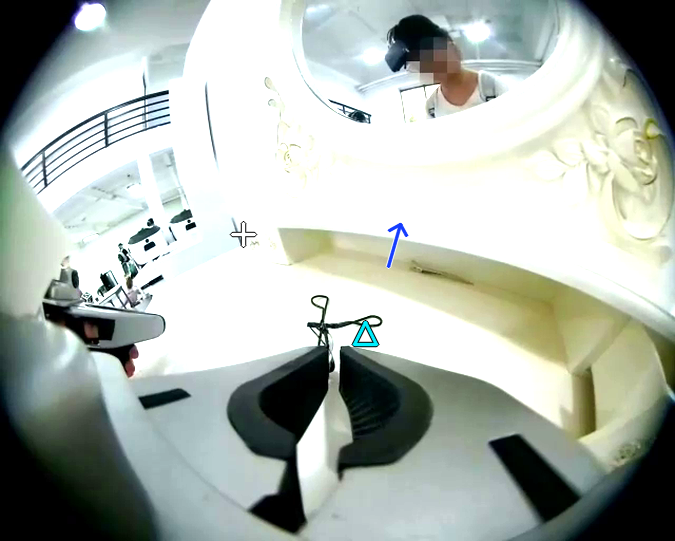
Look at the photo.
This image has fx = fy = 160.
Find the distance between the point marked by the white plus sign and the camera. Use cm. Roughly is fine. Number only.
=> 103
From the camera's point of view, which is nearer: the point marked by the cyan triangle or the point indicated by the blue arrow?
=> point indicated by the blue arrow
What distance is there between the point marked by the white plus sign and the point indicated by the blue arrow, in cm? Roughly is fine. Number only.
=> 118
